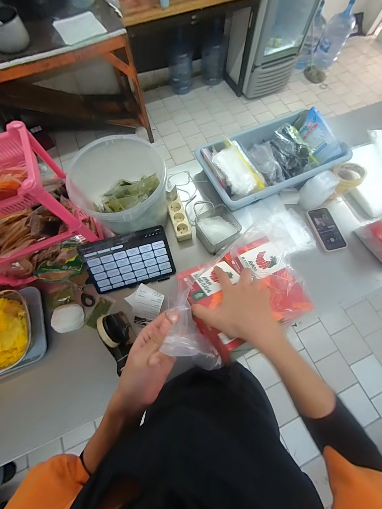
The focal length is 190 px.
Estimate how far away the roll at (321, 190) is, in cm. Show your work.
Edge pixels: (300, 206), (334, 173)
True size parallel to the image plane ≈ 16.4 cm
Size in the image = √((334 - 300)² + (206 - 173)²) = 47 px
Distance = focal length × true size / size in the image = 190 × 16.4 / 47 = 66.3 cm
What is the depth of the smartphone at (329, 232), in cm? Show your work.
Edge pixels: (314, 209), (336, 250)
True size parallel to the image plane ≈ 16.4 cm
Size in the image = √((336 - 314)² + (250 - 209)²) = 47 px
Distance = focal length × true size / size in the image = 190 × 16.4 / 47 = 66.3 cm
